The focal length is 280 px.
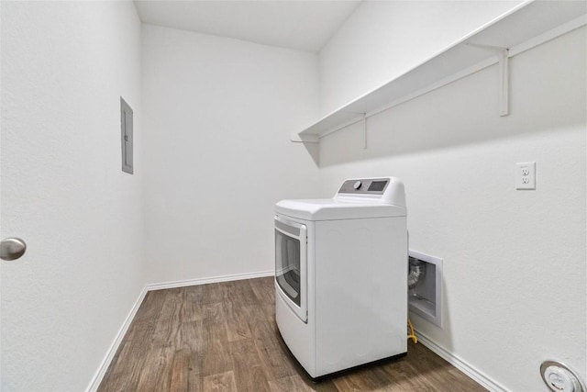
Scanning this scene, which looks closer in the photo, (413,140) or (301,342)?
(301,342)

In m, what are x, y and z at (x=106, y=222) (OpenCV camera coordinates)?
(-1.06, 0.15, 1.56)

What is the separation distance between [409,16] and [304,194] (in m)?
1.93

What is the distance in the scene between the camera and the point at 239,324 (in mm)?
1979

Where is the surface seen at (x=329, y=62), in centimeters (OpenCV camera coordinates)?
(39, -145, 300)

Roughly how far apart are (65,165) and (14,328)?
59cm

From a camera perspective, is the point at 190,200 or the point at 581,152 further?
the point at 190,200

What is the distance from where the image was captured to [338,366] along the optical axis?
142 cm

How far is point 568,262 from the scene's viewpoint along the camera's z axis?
1.05 m

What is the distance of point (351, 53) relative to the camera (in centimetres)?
257

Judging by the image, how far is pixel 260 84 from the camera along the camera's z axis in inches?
119

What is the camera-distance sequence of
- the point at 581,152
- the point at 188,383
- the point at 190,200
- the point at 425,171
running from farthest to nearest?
the point at 190,200 > the point at 425,171 > the point at 188,383 > the point at 581,152

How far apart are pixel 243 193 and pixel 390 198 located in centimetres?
179

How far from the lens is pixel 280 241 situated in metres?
1.80

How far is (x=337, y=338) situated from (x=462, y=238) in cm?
84

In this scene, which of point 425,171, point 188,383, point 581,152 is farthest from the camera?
point 425,171

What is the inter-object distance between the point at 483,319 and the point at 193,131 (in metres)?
2.73

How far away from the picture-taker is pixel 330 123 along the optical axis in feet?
8.74

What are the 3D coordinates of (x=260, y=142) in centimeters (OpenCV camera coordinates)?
(-36, -58, 302)

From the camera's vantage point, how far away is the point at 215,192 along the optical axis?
2871 mm

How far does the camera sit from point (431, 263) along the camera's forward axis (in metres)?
1.69

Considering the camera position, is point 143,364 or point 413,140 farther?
point 413,140

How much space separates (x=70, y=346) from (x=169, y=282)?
1.70 m
